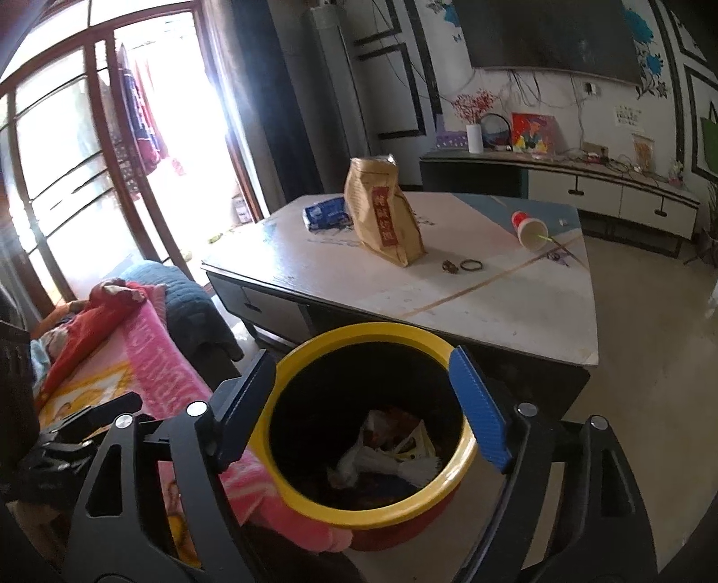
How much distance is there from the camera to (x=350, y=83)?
1654 mm

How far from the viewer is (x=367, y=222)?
646 millimetres

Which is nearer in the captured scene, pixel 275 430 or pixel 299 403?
pixel 275 430

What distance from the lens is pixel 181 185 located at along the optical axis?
2.007 meters

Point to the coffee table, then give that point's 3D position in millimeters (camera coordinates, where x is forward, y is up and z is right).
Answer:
(493, 296), at (494, -20, 261)

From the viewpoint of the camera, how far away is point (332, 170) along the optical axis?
210.3 cm

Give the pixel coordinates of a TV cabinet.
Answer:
(606,188)

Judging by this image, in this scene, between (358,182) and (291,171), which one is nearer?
(358,182)

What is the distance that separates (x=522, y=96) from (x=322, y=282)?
6.032 feet

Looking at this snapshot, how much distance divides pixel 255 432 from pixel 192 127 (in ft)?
8.663

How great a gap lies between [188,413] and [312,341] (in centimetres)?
32.3

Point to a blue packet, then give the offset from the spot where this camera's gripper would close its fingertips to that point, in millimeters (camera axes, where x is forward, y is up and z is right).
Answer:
(325, 213), offset (841, 297, -123)

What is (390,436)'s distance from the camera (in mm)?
429

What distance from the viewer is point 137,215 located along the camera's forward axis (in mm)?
1235

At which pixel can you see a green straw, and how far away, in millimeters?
(545, 238), 503 millimeters

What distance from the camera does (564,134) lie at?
49.69 inches

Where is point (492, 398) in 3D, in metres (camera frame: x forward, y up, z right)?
(0.077, -0.036, 0.043)

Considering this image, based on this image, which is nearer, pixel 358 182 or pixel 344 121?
pixel 358 182

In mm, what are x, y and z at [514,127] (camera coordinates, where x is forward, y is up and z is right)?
(1446, 1081, 1063)

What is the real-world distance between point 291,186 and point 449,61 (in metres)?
1.510

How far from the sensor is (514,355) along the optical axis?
386 millimetres

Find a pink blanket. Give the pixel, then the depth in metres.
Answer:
[148, 358], 0.347 metres

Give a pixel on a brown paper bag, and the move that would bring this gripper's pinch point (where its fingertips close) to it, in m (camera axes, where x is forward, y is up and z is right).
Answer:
(383, 211), offset (0.456, 0.199, 0.052)
